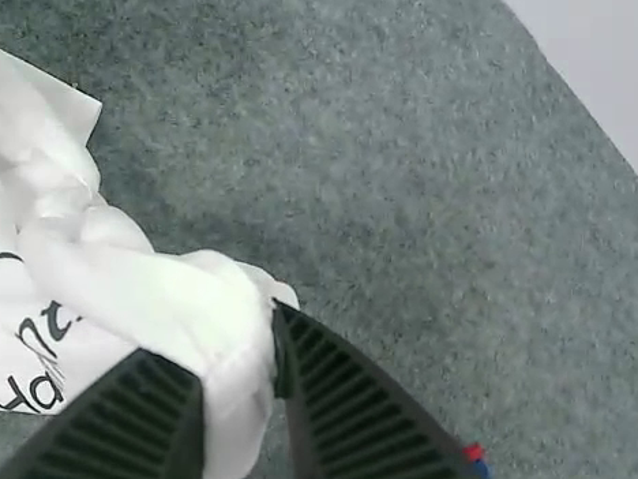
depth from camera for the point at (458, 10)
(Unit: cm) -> Around 40.9 cm
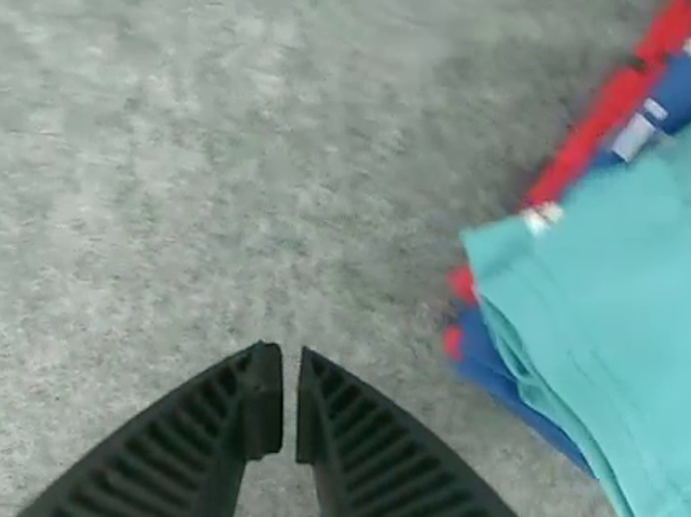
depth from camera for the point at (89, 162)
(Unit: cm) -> Around 23.0 cm
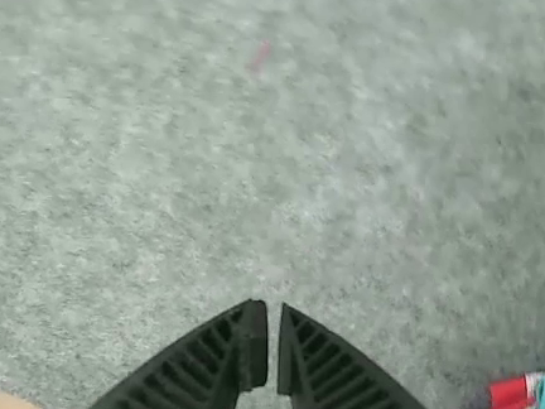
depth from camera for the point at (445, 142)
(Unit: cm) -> Around 23.6 cm
